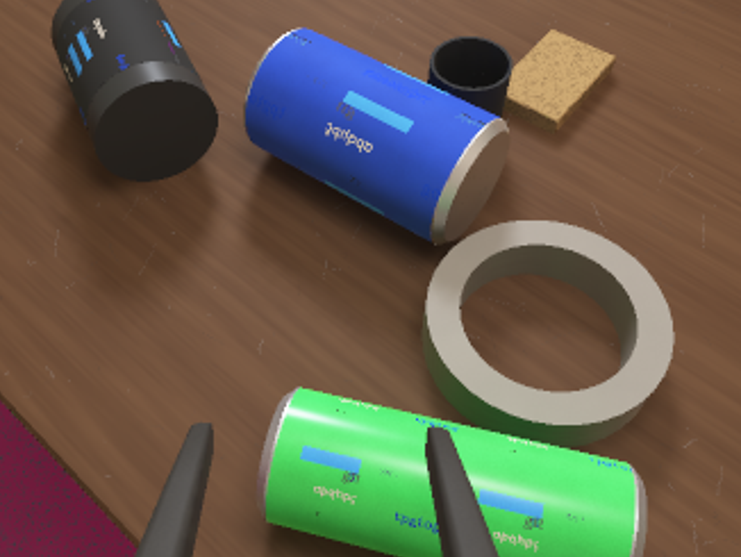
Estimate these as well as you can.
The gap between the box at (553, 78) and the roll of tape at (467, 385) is 8 cm.
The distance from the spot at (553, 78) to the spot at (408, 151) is 14 cm.
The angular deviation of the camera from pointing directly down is 35°.
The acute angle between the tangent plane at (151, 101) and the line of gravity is 0°.
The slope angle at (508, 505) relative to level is 18°.
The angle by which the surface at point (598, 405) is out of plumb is 89°.
